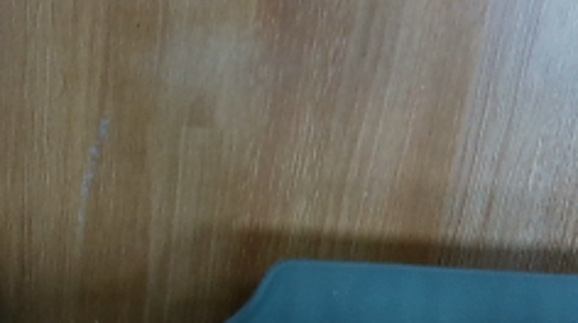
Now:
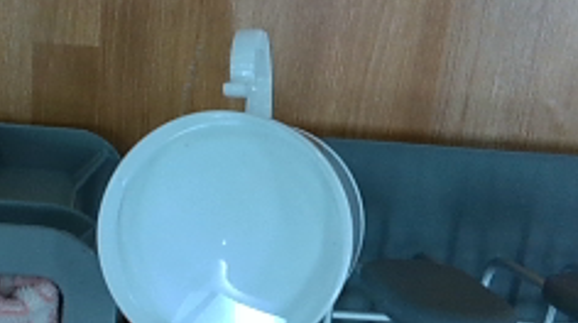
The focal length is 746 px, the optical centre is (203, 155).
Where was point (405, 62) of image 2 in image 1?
[405, 143]
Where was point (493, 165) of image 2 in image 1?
[532, 295]
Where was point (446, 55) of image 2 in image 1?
[465, 132]
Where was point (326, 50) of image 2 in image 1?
[293, 126]
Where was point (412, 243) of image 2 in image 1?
out of view
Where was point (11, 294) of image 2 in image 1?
out of view
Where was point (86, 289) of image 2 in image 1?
out of view
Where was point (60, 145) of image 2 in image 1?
out of view
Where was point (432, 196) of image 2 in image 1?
out of view
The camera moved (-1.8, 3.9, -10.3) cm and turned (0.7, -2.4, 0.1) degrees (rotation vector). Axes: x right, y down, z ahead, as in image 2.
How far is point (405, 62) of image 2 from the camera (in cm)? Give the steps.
Match in image 1: (405, 143)
Lens distortion: small
Corrected for the turn = (405, 143) rotated by (-0.7, 2.4, -0.1) degrees = (439, 152)
Parallax in y = 152 - 62 = 90 px
Pixels from centre = 152 - 155 = -3 px
Depth = (focal length * move down - pixels from centre * move ahead) / parallax = (746 * 3.9 - (-3) * (-10.3)) / 90 = (2909.4 - 30.9) / 90 = 2878.5 / 90 = 32.0 cm
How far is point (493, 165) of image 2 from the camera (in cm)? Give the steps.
Match in image 1: (532, 295)
Lens distortion: small
Corrected for the turn = (532, 295) rotated by (-0.7, 2.4, -0.1) degrees = (571, 307)
Parallax in y = 307 - 165 = 142 px
Pixels from centre = 307 - 155 = 152 px
Depth = (focal length * move down - pixels from centre * move ahead) / parallax = (746 * 3.9 - 152 * (-10.3)) / 142 = (2909.4 - (-1565.6)) / 142 = 4475 / 142 = 31.5 cm
